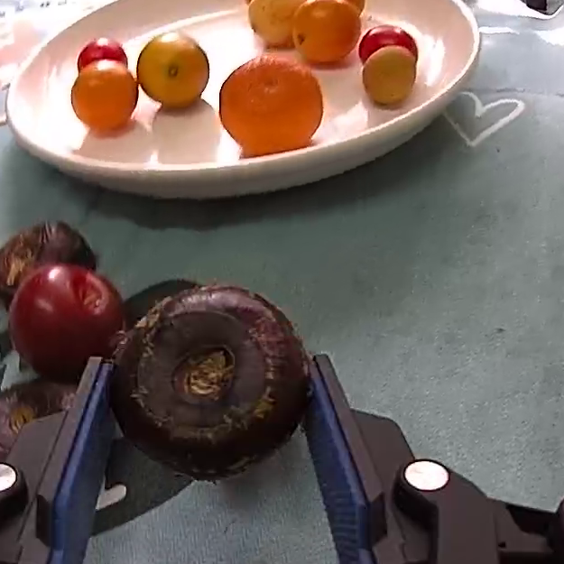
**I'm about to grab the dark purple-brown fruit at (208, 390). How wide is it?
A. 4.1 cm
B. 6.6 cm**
A.

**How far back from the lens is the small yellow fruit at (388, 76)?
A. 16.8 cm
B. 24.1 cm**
B.

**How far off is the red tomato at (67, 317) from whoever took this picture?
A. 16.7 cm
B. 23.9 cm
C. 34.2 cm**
A.

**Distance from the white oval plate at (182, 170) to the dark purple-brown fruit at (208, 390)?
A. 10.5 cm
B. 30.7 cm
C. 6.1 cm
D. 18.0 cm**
A.

